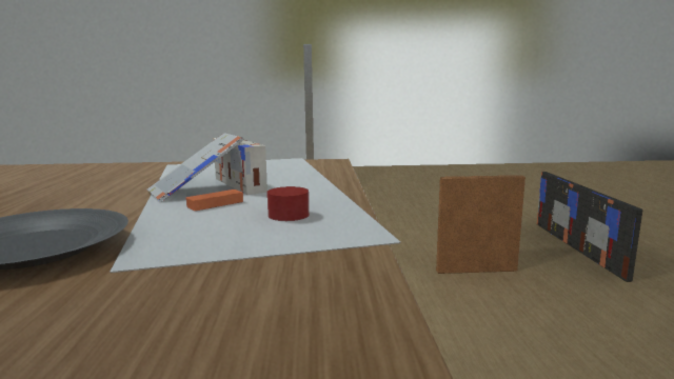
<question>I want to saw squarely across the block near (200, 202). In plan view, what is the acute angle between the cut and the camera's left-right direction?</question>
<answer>Approximately 51 deg</answer>
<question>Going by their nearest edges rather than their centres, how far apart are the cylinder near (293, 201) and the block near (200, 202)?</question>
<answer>Approximately 67 millimeters</answer>
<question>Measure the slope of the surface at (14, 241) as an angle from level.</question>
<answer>Approximately 1 deg</answer>
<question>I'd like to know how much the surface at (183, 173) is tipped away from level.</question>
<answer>Approximately 31 deg</answer>
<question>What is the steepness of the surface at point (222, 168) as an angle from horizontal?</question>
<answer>Approximately 90 deg</answer>
